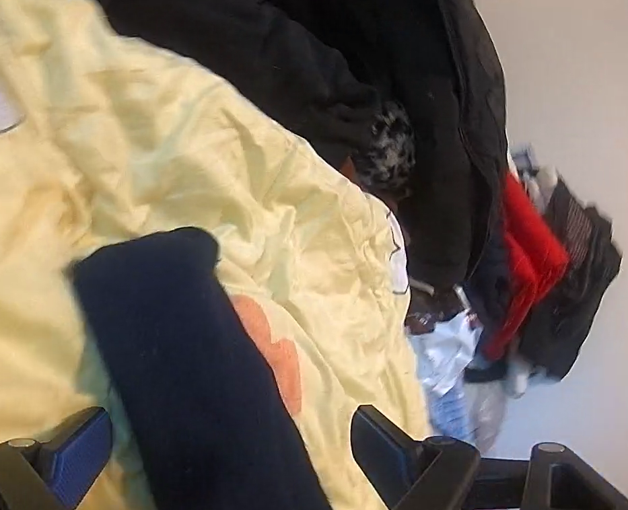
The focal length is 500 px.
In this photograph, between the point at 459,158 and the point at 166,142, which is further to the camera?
the point at 459,158

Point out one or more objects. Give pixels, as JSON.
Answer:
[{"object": "navy sleeve", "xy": [198, 380]}]

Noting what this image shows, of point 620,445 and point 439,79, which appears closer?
point 439,79

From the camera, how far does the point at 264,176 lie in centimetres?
23.9

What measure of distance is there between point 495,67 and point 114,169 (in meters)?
0.53

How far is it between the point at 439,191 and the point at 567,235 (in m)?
1.28

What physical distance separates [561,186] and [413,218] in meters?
1.44

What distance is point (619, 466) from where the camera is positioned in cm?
187.6

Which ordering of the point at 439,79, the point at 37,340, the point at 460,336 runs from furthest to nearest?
the point at 460,336, the point at 439,79, the point at 37,340

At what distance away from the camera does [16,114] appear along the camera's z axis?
12.7 cm

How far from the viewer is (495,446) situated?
2104mm

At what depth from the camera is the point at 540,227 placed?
1.49 meters

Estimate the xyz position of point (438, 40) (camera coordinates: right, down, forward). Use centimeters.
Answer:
(13.4, -21.9, 47.5)

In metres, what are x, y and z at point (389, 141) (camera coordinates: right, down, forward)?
(0.079, -0.116, 0.507)

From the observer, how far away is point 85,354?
0.12 meters

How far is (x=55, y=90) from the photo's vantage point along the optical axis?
0.14 meters

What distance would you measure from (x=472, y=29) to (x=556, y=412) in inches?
79.86

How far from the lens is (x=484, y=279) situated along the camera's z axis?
1473 mm
